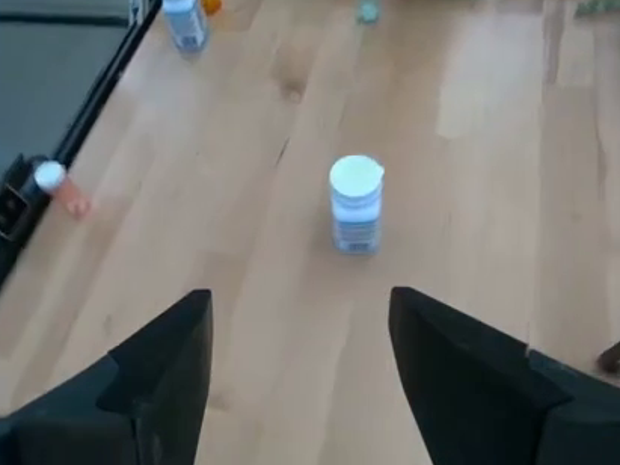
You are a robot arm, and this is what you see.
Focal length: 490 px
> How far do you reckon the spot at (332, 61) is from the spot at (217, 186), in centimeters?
20.3 cm
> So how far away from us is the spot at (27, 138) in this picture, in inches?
66.1 in
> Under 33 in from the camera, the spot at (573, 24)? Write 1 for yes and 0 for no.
1
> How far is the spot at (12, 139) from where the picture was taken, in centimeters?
168.1 cm
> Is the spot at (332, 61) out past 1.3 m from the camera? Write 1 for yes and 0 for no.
0
